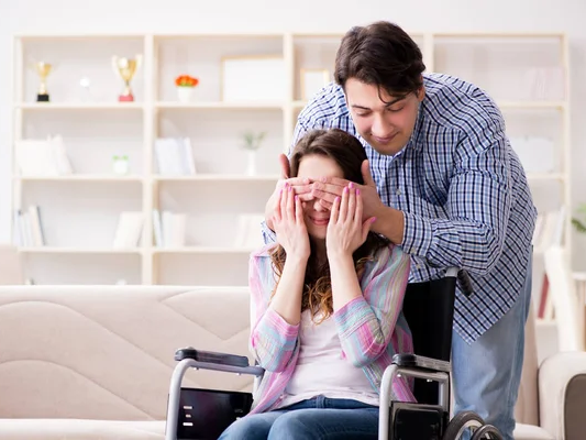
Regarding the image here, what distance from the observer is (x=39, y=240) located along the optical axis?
35.6ft

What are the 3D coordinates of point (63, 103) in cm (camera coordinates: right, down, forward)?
(-132, -67, 1065)

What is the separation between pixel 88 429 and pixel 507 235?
144cm

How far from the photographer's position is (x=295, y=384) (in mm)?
3518

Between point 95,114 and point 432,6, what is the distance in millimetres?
2120

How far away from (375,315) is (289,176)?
0.41 m

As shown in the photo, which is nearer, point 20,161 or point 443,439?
point 443,439

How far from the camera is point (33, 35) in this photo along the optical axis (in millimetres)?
10768

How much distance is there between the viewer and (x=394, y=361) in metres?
3.06

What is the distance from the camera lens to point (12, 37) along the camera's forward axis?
10.9m

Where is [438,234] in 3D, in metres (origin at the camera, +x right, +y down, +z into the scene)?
(0.27, 0.03, 3.46)

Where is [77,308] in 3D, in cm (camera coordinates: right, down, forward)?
(-66, 27, 563)

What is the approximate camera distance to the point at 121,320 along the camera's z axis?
5.61 meters

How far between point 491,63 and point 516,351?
7071 millimetres

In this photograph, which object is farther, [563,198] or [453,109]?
[563,198]

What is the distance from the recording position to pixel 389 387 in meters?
2.96

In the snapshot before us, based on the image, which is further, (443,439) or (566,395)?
(566,395)

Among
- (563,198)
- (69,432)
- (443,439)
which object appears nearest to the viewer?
(443,439)

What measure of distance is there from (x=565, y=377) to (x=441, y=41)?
20.1ft

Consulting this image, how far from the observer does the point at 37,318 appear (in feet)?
18.4

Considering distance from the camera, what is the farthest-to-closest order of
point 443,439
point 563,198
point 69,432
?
point 563,198
point 69,432
point 443,439

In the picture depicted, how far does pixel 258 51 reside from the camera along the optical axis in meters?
11.1

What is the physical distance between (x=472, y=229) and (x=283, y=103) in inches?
282
